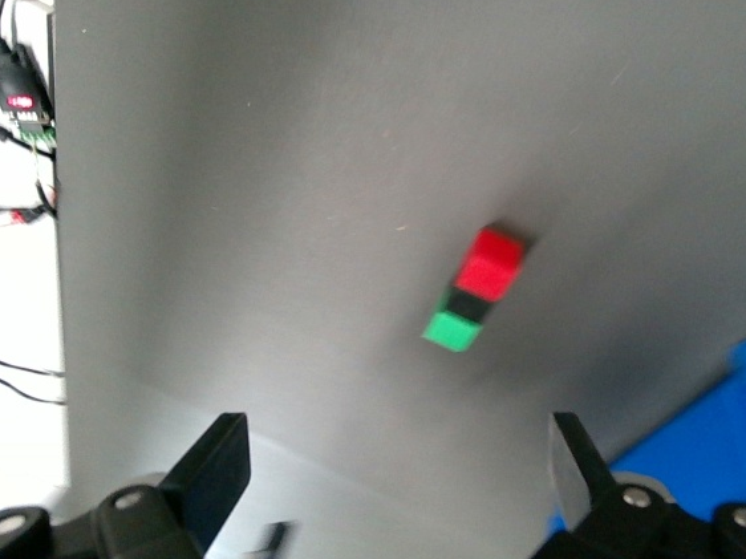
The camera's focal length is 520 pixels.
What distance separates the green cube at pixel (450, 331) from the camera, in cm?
Approximately 41.6 cm.
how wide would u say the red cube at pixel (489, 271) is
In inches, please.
Approximately 1.5 in.
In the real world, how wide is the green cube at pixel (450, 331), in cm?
Approximately 3.7 cm.
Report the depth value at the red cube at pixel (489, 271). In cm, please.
Approximately 37.6 cm.
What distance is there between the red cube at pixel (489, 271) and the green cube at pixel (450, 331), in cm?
Approximately 6.9 cm.
